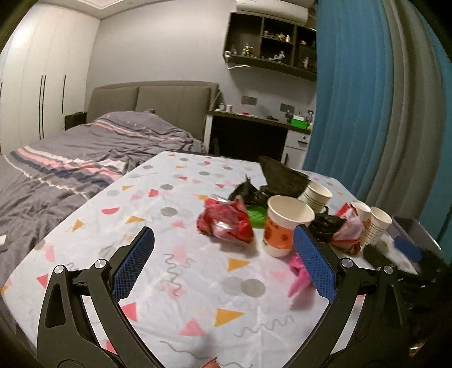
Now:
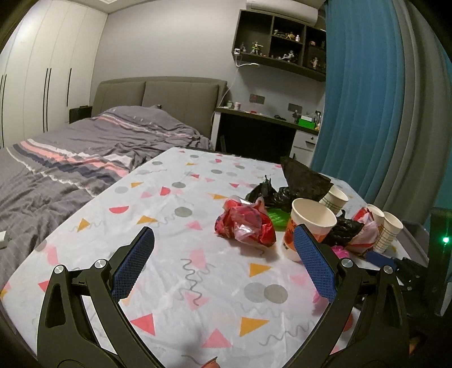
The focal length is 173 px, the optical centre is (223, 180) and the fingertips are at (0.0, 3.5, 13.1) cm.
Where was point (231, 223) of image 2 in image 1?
[210, 221]
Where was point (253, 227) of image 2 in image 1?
[231, 224]
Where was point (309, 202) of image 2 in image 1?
[287, 199]
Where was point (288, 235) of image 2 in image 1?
[267, 232]
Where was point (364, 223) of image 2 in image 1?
[346, 218]
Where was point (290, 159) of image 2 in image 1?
[269, 158]
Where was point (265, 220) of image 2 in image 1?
[242, 217]
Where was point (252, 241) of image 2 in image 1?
[231, 237]
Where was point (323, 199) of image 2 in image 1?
[305, 196]
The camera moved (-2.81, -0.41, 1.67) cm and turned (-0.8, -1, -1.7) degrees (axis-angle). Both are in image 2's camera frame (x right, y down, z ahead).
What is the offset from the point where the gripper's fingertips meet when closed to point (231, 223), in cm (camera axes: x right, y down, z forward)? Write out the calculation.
Same point in image 1: (210, 221)
Lens distortion: small
With the camera's turn undone = (210, 221) rotated by (0.8, 1, 1.7) degrees = (212, 218)
Parallax in x = 212 - 231 = -19 px
Pixels from centre = 212 - 223 = -11 px
Depth = (focal length * move right - pixels from centre * move ahead) / parallax = (173 * (-2.81) - (-11) * 1.67) / (-19) = (-486.13 - (-18.37)) / (-19) = -467.76 / (-19) = 24.6 cm
Right of the camera ~ 1.1 cm
Down from the camera ~ 6.3 cm
Offset = (right, down, depth) - fingertips = (1.1, 6.3, 24.6) - (0.0, 3.5, 13.1) = (1.1, 2.8, 11.5) cm
Is that point where the fingertips would close? no
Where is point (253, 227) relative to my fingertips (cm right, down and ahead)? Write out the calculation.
Same point in image 1: (231, 224)
Lens distortion: too large to triangulate
Depth ~ 22.8 cm
Right of the camera ~ 4.1 cm
Down from the camera ~ 6.4 cm
Offset = (right, down, depth) - fingertips = (4.1, 6.4, 22.8) - (0.0, 3.5, 13.1) = (4.1, 2.9, 9.7) cm
Is that point where the fingertips would close? no
